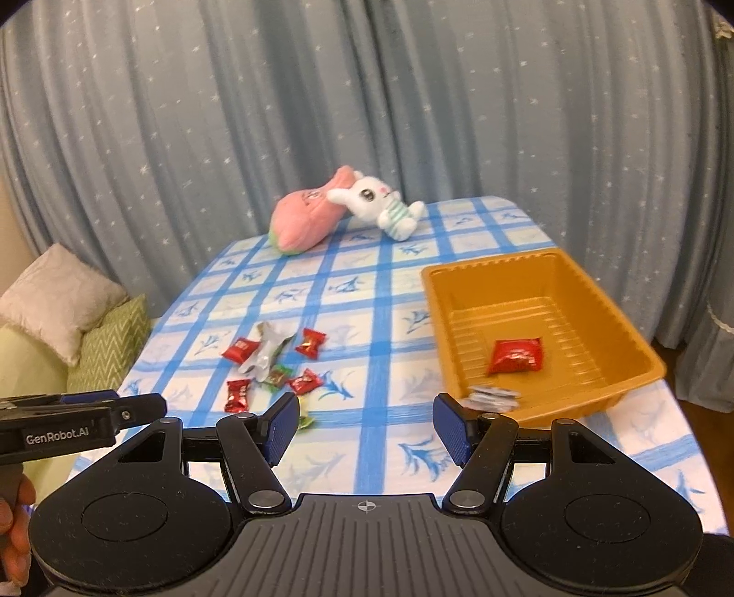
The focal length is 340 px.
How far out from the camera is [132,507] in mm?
46

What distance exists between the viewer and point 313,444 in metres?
0.339

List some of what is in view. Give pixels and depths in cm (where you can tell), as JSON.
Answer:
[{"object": "pink plush", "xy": [304, 220], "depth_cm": 68.1}, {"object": "silver packet", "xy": [493, 396], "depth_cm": 25.9}, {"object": "white rabbit plush", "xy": [380, 202], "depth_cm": 64.7}, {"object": "orange tray", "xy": [436, 294]}, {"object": "silver wrapper", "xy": [269, 351], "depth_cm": 45.6}, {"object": "red snack pack", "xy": [515, 356], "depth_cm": 34.2}]

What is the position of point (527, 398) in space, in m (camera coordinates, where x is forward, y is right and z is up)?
(0.325, 0.169, -0.084)

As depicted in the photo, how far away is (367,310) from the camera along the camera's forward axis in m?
0.519

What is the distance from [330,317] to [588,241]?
3.171ft

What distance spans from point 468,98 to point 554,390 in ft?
2.539

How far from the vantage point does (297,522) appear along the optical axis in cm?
5.1

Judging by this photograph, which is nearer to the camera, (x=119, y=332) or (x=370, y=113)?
(x=370, y=113)

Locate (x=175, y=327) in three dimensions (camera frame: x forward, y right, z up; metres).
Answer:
(0.608, -0.376, -0.018)

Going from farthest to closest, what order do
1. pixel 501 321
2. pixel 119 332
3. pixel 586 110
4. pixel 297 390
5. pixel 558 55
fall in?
pixel 119 332 → pixel 586 110 → pixel 558 55 → pixel 501 321 → pixel 297 390

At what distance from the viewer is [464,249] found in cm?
60.8

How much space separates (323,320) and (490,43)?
80.9 centimetres

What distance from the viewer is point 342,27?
60.2 centimetres

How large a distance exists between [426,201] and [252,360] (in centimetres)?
66.1

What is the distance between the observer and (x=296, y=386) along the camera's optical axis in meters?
0.395

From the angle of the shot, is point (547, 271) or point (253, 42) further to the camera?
point (253, 42)

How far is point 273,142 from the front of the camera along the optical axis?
2.732ft
